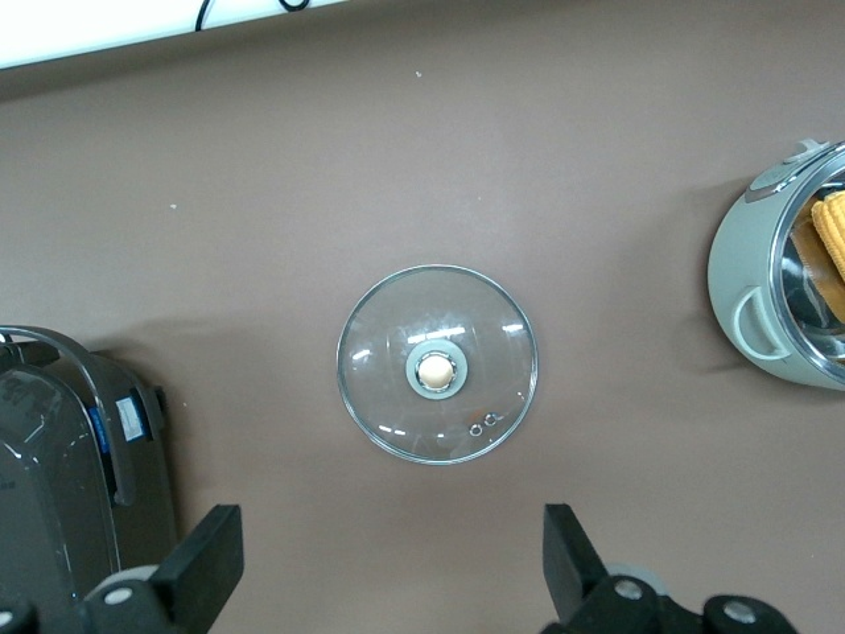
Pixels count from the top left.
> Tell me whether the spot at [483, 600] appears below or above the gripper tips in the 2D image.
below
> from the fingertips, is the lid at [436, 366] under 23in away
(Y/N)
Y
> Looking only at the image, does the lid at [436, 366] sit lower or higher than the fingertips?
higher
